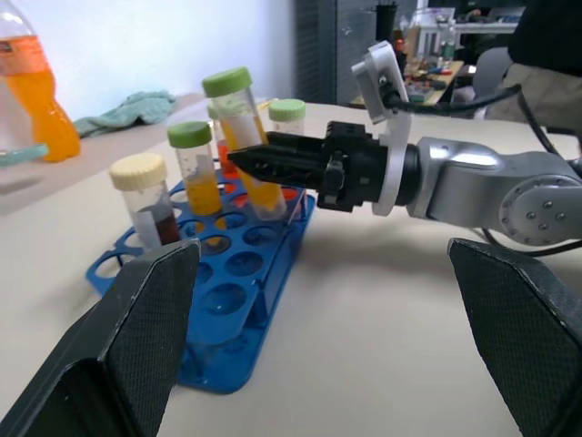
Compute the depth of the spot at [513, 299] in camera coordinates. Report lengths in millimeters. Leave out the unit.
73
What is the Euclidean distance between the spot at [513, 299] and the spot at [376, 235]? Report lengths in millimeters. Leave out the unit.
265
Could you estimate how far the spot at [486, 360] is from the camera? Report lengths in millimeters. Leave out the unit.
84
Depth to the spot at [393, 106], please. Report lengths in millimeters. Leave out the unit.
227
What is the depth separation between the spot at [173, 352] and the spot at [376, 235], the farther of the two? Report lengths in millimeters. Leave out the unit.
256
